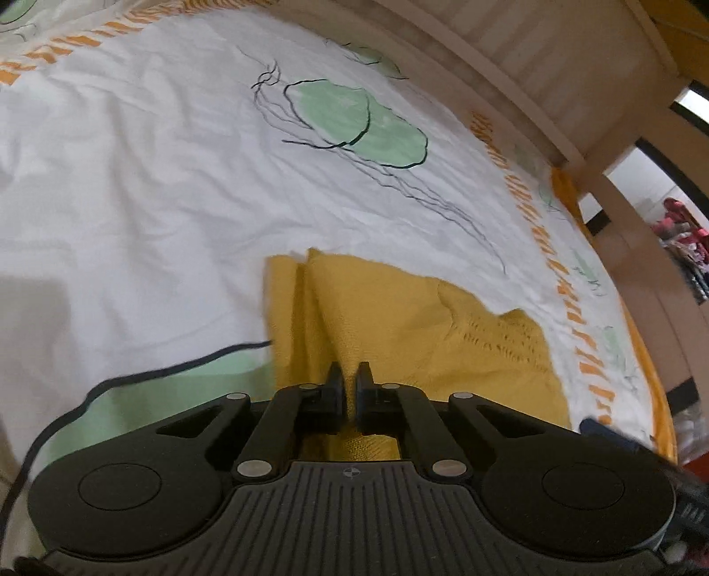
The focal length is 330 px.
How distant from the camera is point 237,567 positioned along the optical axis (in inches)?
1.35

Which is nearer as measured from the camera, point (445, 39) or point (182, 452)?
point (182, 452)

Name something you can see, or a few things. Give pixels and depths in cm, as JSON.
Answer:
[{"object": "white bedsheet", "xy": [132, 177], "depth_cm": 16.1}, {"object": "small mustard-yellow knitted garment", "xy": [399, 319], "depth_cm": 18.1}]

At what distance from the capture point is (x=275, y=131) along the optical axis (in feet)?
0.94

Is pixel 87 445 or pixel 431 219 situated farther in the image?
pixel 431 219

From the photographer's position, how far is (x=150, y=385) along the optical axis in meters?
0.11

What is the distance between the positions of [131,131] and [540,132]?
54.71 inches

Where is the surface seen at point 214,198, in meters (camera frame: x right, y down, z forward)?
(-0.087, -0.063, 0.192)

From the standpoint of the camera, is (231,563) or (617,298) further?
(617,298)

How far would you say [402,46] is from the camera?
85.4cm

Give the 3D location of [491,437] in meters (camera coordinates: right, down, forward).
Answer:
(0.034, 0.034, 0.069)

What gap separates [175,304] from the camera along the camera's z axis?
0.14m

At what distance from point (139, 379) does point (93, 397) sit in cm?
2.2

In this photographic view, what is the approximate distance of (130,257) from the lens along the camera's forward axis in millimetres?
135

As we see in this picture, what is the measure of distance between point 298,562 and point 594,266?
3.078 ft

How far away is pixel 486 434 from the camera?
71 mm

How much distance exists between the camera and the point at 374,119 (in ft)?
1.49

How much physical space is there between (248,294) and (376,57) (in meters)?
0.93
